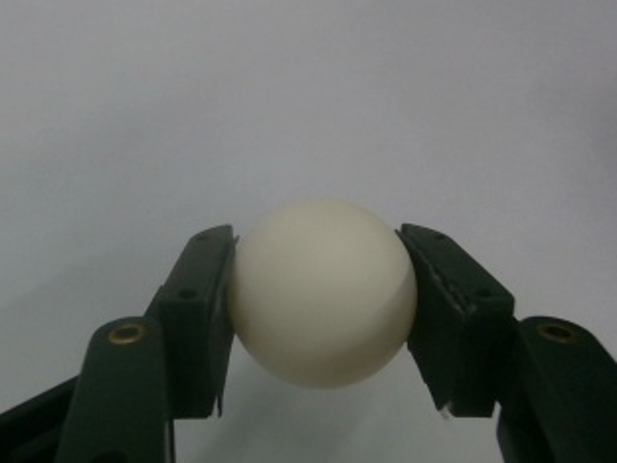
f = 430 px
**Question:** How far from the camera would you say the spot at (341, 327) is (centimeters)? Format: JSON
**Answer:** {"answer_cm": 7.5}

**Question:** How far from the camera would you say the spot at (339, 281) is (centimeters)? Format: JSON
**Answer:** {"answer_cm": 7.0}

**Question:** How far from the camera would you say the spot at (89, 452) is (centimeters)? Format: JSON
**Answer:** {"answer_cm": 4.5}

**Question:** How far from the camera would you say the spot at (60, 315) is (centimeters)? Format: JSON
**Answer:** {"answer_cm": 13.8}

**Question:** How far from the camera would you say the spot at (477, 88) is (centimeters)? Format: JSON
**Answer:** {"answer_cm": 26.6}

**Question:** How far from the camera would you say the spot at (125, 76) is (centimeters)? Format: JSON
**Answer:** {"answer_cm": 19.8}

